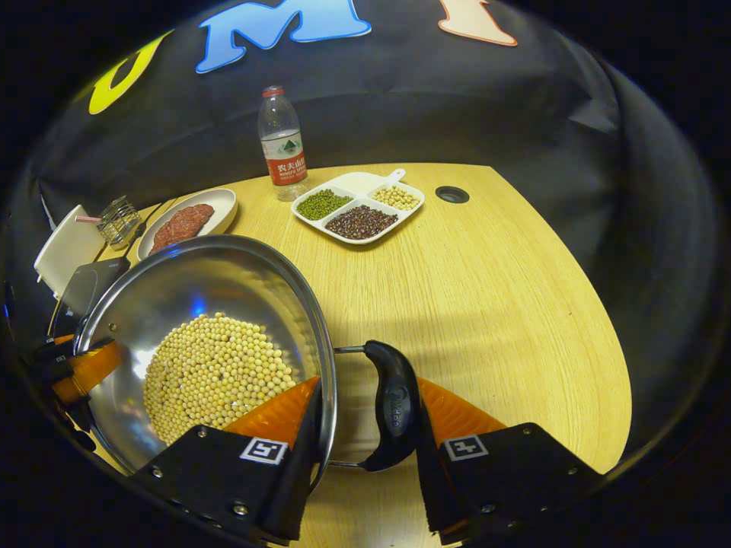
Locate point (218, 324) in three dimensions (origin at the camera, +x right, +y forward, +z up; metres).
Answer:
(-0.143, 0.202, -0.055)

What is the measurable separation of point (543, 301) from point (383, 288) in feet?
0.58

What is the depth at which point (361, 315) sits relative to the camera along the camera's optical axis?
0.22 metres

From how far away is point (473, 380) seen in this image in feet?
0.54

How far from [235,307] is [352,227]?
167 mm

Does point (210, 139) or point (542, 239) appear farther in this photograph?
point (210, 139)

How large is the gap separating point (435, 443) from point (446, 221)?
299mm

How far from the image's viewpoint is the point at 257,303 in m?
0.20

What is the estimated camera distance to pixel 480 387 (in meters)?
0.16

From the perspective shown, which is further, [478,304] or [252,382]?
[478,304]

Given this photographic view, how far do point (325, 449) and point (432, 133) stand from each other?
1.785ft

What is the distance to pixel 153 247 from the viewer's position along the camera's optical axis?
0.30m

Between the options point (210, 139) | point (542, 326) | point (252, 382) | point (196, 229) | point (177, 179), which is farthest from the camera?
point (177, 179)

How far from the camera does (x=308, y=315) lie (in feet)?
0.44

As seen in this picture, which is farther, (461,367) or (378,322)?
(378,322)

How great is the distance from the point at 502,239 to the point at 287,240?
0.925 feet

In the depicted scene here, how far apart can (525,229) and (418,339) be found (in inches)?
9.82

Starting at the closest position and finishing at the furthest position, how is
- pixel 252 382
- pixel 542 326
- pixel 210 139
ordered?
pixel 252 382, pixel 542 326, pixel 210 139

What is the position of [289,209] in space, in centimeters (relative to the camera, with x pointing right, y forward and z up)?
(-11.9, 36.2, 11.6)

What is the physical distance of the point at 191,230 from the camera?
0.32 meters

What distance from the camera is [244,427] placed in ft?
0.24

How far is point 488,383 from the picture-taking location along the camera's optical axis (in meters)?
0.16

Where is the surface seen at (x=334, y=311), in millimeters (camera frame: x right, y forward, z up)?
(-29, 224, -40)
